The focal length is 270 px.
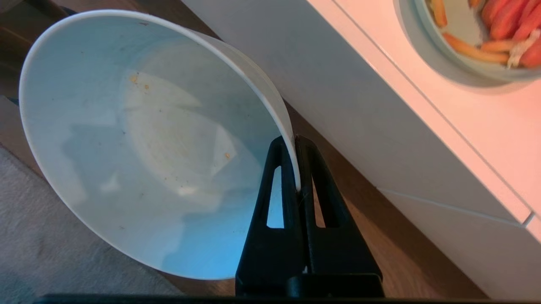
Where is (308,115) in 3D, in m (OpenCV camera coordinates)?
(0.071, -0.069, 0.515)

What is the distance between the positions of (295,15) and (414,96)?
0.149 metres

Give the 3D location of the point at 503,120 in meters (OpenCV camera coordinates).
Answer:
(0.253, -0.035, 0.293)

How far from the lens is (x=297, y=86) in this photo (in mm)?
439

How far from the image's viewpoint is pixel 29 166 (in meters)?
0.583

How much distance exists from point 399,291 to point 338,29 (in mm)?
735

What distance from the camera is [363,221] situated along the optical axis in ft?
2.318

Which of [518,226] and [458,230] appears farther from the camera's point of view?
[458,230]

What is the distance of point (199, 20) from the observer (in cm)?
63.8

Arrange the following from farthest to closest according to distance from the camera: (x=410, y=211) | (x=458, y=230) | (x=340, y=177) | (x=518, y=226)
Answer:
1. (x=340, y=177)
2. (x=410, y=211)
3. (x=458, y=230)
4. (x=518, y=226)

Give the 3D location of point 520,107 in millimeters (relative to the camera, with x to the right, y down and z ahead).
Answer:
(277, -50, 297)

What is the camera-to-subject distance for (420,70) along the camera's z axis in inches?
10.88

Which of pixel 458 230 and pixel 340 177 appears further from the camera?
pixel 340 177

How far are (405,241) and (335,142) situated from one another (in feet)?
1.310

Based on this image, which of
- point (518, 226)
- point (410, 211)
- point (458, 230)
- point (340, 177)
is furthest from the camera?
point (340, 177)

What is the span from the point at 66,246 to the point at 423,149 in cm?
70.9

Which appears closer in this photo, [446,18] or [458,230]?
[446,18]

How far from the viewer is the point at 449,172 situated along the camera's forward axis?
0.316 meters

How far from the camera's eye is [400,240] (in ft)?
2.380

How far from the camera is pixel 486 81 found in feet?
0.953

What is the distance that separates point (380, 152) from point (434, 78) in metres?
0.153

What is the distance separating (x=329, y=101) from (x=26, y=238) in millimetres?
681

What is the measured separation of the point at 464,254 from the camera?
509mm
